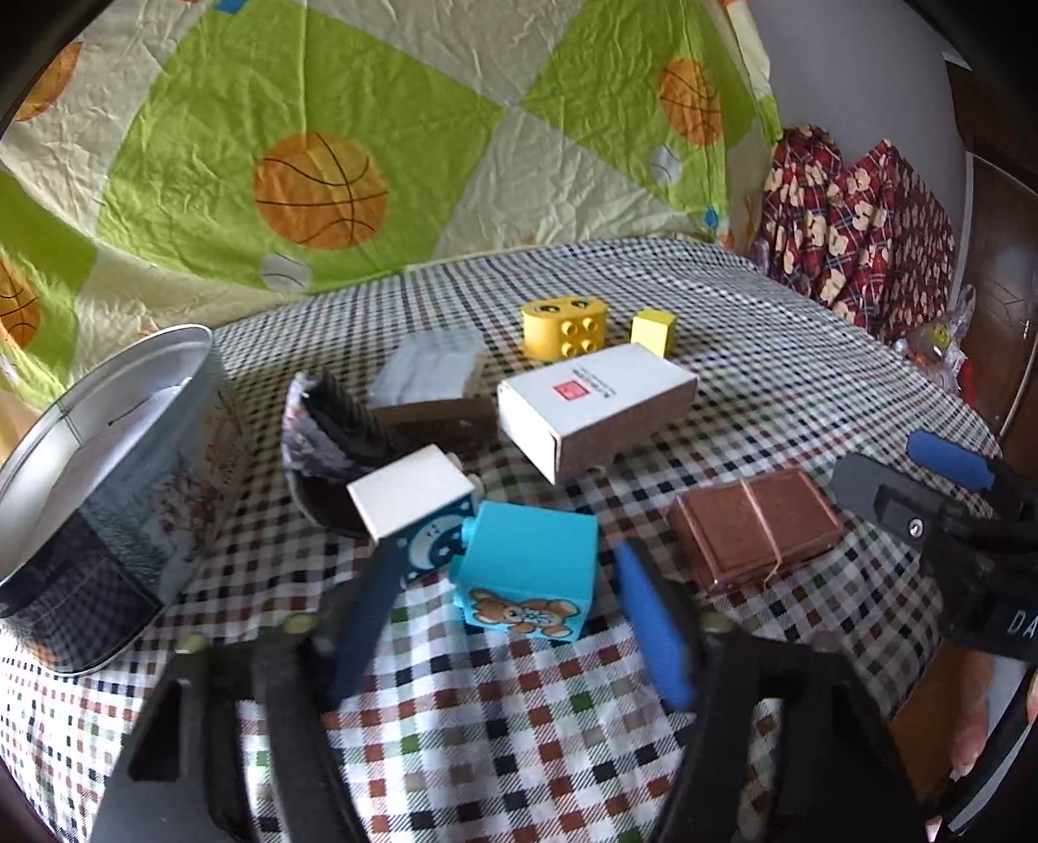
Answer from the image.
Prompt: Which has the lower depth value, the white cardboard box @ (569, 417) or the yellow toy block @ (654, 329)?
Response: The white cardboard box.

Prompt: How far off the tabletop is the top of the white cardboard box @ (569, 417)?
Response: 1.8 inches.

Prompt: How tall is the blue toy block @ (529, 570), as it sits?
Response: 1.3 inches.

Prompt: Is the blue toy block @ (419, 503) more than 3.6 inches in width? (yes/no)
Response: No.

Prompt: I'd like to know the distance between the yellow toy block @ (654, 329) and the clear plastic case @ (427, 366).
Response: 5.9 inches.

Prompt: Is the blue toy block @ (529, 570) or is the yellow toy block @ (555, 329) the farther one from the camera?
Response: The yellow toy block.

